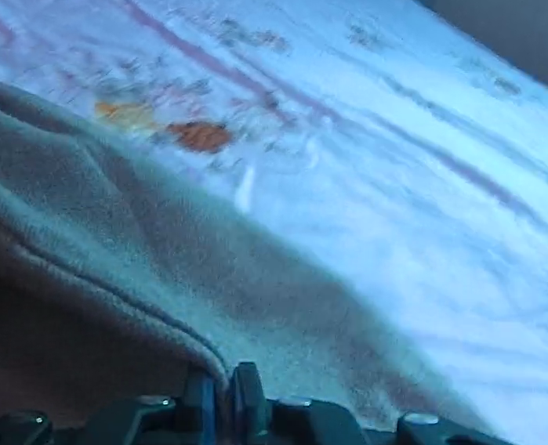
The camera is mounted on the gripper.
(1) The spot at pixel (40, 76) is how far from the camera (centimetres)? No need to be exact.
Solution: ~52cm
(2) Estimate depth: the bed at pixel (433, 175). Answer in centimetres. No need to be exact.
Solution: ~57cm
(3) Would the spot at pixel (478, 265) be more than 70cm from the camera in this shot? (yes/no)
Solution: No
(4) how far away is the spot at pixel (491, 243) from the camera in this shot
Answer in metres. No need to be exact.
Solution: ~0.50m
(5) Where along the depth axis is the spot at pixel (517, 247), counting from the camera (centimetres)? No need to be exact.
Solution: ~50cm
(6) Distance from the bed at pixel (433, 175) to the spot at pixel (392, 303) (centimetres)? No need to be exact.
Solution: ~22cm
